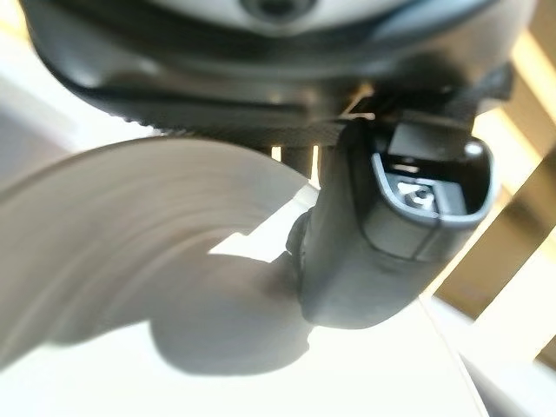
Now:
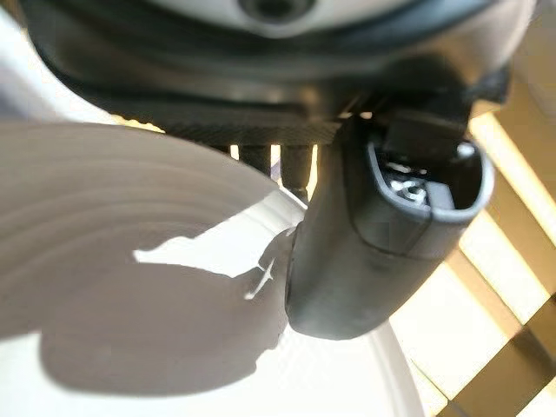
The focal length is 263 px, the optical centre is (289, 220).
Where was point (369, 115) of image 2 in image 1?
on the gripper
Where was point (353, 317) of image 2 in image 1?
on the gripper
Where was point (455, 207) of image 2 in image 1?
on the gripper
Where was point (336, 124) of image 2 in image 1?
on the gripper
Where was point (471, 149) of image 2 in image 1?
on the gripper
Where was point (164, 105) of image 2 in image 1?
on the gripper
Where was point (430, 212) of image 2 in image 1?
on the gripper
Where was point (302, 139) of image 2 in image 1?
on the gripper
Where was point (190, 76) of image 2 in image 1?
on the gripper
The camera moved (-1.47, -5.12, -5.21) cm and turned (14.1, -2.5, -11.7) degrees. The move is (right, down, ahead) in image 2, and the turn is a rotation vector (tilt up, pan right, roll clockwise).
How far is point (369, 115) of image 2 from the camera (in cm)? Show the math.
Same point in image 1: it moves with the camera, so can't triangulate
Depth by eye ≈ 5.6 cm
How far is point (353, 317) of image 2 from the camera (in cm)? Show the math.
Same point in image 1: it moves with the camera, so can't triangulate
Depth by eye ≈ 7.3 cm
